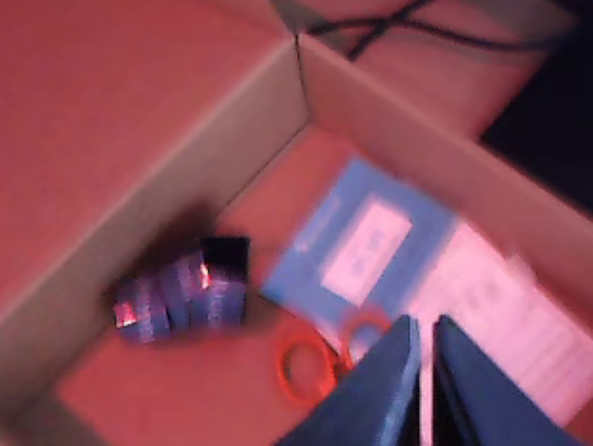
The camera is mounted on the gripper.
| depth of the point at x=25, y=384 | 38.3 cm |
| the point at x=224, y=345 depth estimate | 39.5 cm |
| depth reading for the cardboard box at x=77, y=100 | 40.0 cm |
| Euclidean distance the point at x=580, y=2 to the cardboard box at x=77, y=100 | 22.3 cm |
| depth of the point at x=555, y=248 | 36.3 cm |
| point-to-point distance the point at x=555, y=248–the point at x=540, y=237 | 0.8 cm |
